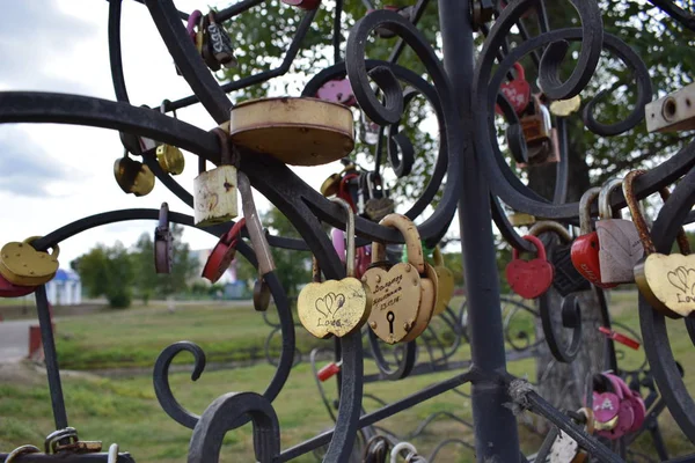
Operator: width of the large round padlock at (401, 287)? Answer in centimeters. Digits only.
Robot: 5.1
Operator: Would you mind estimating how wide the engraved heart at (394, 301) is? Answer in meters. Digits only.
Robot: 0.032
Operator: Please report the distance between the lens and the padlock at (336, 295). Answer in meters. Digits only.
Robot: 0.672
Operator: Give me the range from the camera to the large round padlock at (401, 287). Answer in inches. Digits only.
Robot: 28.1
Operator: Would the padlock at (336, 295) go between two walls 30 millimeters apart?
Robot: no
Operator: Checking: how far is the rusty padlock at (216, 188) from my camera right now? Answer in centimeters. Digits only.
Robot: 63.4
